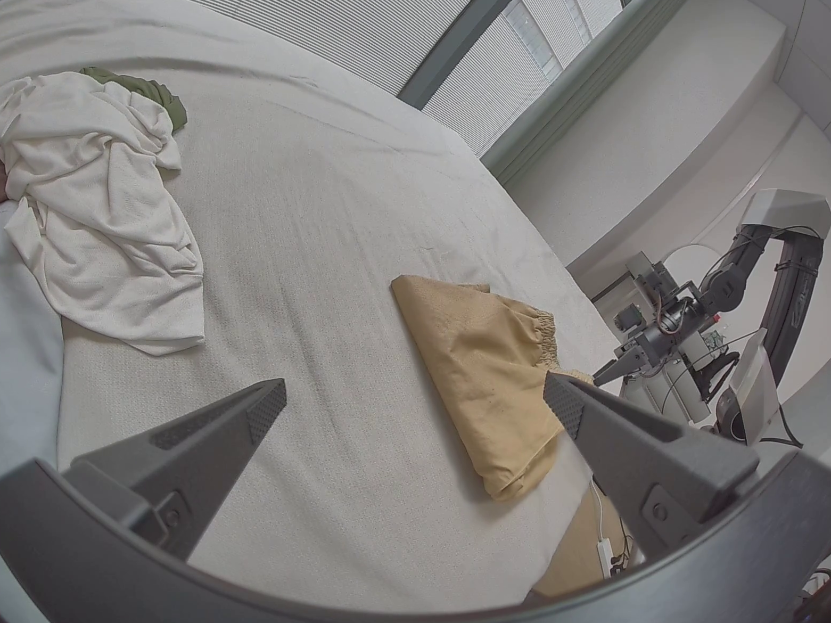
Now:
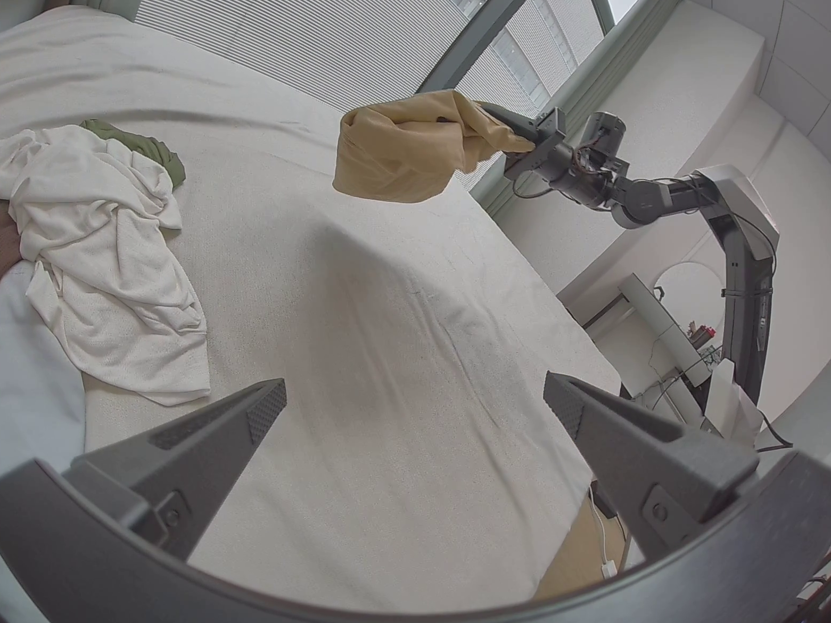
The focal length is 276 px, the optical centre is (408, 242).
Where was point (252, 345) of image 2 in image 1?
[254, 292]
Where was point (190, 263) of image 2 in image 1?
[188, 204]
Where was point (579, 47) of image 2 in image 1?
[596, 19]
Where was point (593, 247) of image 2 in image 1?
[602, 223]
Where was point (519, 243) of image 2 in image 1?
[529, 213]
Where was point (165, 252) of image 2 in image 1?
[161, 189]
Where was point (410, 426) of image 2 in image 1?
[424, 386]
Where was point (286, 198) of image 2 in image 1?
[294, 146]
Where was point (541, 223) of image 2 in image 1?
[551, 196]
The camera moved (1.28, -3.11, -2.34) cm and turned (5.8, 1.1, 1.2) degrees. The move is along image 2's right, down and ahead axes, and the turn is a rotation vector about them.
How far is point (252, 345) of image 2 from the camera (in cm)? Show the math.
Same point in image 1: (254, 292)
Lens distortion: too large to triangulate
Depth: about 23.2 cm
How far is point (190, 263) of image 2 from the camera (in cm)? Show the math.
Same point in image 1: (188, 204)
Lens distortion: too large to triangulate
Depth: about 24.1 cm
